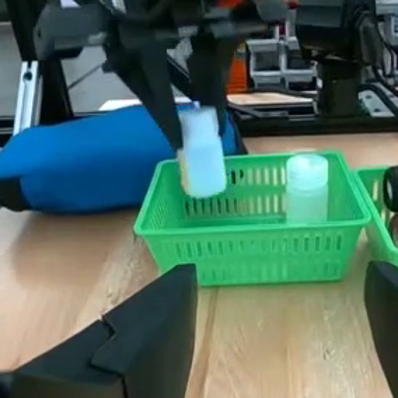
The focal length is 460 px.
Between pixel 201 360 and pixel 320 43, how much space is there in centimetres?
39.1

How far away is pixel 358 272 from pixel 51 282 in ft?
0.75

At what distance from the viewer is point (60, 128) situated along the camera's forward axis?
46.7 centimetres

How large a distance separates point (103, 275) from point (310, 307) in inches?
6.20

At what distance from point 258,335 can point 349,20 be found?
0.36m

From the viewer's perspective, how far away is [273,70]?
6.678 feet

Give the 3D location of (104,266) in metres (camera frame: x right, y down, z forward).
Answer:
(-0.073, 0.053, 0.361)

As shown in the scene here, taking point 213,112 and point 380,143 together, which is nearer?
point 213,112

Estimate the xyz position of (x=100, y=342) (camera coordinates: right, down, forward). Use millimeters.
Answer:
(-14, 21, 67)

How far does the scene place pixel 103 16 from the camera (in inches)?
10.92

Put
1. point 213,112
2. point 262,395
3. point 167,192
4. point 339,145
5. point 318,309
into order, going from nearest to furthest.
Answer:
point 262,395, point 318,309, point 213,112, point 167,192, point 339,145

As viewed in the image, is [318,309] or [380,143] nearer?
[318,309]

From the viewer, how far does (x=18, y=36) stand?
53.8 cm

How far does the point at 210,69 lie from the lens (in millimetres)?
334

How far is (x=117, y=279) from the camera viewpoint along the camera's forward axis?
0.34 metres

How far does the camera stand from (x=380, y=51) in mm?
503

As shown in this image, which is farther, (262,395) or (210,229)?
(210,229)

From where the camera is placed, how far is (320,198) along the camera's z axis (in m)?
0.33

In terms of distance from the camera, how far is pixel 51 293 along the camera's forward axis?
33.9 centimetres

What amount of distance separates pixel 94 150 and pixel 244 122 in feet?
0.71

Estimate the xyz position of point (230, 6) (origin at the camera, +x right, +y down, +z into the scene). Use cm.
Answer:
(2.3, -13.4, 31.3)

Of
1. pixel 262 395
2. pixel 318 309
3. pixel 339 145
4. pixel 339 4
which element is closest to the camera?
pixel 262 395

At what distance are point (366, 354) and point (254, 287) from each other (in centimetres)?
9.1
